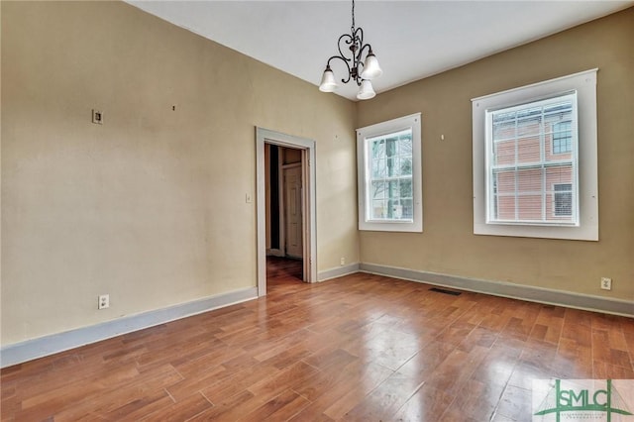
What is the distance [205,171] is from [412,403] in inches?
114

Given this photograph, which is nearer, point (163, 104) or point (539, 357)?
point (539, 357)

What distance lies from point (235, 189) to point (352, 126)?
2650 mm

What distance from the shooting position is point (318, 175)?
460cm

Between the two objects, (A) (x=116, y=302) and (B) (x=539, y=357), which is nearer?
(B) (x=539, y=357)

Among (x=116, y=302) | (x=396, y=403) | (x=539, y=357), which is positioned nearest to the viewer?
(x=396, y=403)

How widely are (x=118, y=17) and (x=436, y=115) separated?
3939 mm

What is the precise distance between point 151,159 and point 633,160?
4.78m

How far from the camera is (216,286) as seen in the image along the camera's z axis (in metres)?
3.33

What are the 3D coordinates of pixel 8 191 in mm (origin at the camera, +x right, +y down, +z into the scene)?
(-2304, -144, 2139)

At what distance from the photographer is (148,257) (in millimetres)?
2812

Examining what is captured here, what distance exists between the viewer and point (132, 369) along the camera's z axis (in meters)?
2.05

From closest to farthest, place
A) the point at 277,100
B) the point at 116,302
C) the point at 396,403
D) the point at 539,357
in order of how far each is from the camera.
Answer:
the point at 396,403 < the point at 539,357 < the point at 116,302 < the point at 277,100

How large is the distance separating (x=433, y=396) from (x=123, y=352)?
233cm

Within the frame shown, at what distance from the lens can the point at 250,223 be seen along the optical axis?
367 centimetres

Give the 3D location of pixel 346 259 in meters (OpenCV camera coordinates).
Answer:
(0.51, 0.84, 5.00)

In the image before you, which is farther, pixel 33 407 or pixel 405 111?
pixel 405 111

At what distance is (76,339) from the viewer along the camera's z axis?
2406 mm

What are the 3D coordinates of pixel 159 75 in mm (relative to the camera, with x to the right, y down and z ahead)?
(-1606, -1383, 2930)

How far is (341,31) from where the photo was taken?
10.3 feet

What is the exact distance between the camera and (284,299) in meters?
3.63

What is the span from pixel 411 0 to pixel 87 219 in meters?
3.54

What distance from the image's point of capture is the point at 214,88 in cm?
334
